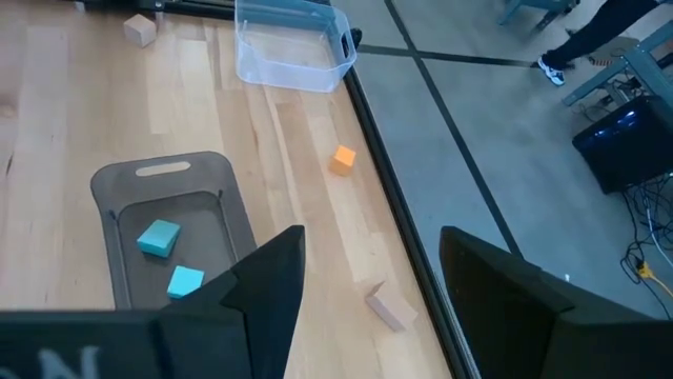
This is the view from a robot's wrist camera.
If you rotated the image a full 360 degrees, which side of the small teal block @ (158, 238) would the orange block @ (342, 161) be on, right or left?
right

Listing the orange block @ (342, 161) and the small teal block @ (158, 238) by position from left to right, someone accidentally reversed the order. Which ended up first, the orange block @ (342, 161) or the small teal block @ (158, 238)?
the orange block

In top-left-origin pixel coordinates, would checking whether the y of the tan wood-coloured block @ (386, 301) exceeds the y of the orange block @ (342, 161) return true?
yes

